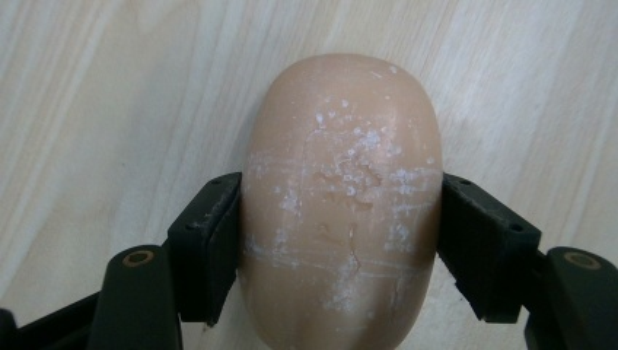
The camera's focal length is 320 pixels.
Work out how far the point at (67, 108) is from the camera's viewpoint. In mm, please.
Its depth is about 113 mm.
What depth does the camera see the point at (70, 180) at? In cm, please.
Close to 11.3 cm.
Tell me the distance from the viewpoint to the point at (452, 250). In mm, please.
About 84 mm.
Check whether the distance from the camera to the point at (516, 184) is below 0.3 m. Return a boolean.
True
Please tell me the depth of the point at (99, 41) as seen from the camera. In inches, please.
4.4 in.
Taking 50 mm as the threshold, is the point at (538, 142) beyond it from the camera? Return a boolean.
True
